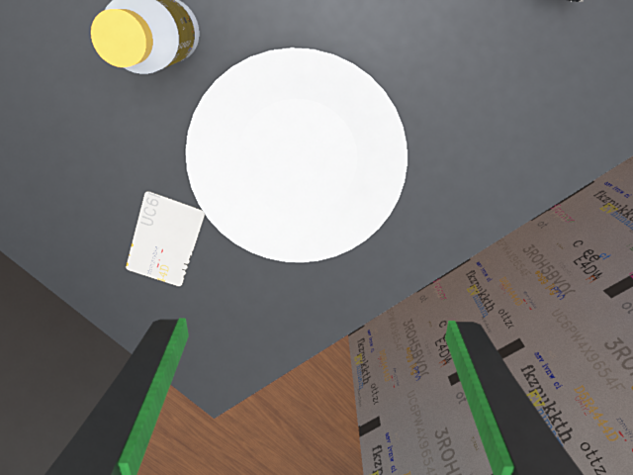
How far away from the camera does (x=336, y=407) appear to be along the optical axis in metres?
1.721

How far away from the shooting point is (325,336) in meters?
0.479

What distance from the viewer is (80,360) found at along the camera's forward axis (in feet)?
2.352

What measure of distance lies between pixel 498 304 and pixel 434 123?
561 millimetres

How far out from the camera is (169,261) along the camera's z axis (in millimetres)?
436

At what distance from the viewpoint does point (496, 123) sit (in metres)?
0.380

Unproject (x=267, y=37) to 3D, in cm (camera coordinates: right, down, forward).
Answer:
(-3.7, -15.2, 34.9)

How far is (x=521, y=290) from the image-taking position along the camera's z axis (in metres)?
0.828

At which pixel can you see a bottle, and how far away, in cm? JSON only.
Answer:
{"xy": [144, 34], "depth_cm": 25.5}

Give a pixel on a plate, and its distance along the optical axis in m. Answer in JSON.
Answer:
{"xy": [296, 154], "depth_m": 0.387}

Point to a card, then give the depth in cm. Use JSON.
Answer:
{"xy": [164, 238], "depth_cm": 42.5}

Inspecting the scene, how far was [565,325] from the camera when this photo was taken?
71.7 centimetres

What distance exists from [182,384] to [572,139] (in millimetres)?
454

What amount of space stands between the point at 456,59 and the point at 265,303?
278 mm

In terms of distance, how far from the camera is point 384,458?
0.757 m

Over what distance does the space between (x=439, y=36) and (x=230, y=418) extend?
5.504 ft

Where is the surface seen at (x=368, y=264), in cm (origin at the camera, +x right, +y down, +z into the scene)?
(5.0, 2.6, 44.0)
